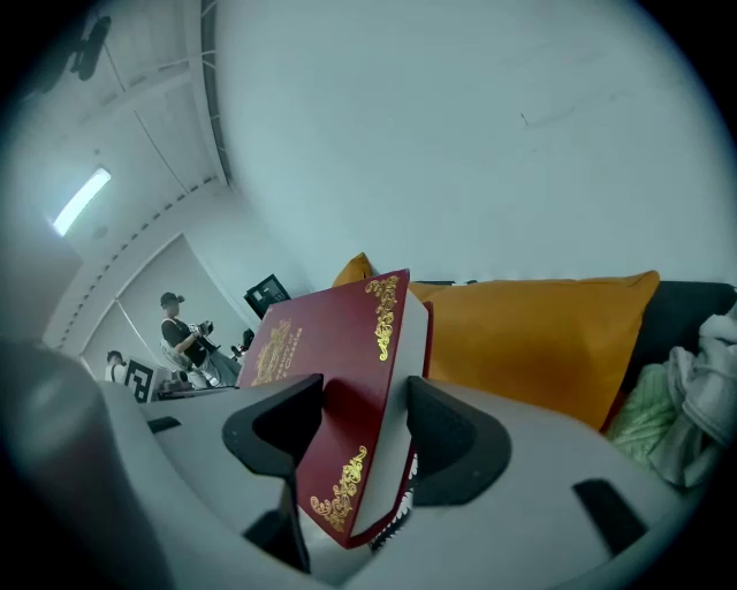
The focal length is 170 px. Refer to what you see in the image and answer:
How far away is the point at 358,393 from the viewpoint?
0.283 feet

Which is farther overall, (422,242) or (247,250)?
(247,250)

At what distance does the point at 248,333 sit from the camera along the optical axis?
7.637 feet

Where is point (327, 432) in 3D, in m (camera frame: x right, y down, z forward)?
(-0.024, 0.082, 0.085)

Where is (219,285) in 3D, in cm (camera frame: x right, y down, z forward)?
(-213.7, -11.5, 203.9)

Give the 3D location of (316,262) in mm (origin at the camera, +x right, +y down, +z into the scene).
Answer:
(-432, -254, 1375)

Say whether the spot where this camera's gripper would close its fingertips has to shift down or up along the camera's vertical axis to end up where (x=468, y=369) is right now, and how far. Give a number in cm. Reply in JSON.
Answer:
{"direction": "down", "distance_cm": 8.0}

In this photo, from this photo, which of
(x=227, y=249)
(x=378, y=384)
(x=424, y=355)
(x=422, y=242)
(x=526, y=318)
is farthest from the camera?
(x=227, y=249)

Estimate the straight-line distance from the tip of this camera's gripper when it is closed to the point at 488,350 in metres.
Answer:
0.22

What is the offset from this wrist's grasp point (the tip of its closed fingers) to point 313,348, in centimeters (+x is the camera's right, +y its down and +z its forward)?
(-3.0, -1.6, 0.3)

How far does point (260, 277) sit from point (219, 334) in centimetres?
112.3

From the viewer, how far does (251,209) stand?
80.99 inches

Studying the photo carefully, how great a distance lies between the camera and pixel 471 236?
36.1cm

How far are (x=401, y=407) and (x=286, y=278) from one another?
2.64 metres

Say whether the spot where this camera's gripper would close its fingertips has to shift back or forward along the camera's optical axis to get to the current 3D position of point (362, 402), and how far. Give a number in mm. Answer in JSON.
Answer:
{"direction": "back", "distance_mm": 24}

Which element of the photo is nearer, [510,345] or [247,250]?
[510,345]

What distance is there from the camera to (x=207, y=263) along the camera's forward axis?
1.94m

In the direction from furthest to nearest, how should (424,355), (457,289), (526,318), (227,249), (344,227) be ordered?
(227,249) → (344,227) → (457,289) → (526,318) → (424,355)

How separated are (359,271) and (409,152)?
490mm

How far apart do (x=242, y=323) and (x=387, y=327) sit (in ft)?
9.70

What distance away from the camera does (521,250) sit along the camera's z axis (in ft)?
0.95

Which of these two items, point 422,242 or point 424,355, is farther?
point 422,242

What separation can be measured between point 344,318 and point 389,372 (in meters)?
0.04

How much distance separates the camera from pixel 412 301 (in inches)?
4.00

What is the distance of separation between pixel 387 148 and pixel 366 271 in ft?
1.57

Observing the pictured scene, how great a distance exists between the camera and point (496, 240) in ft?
1.05

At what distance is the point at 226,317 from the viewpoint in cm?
216.9
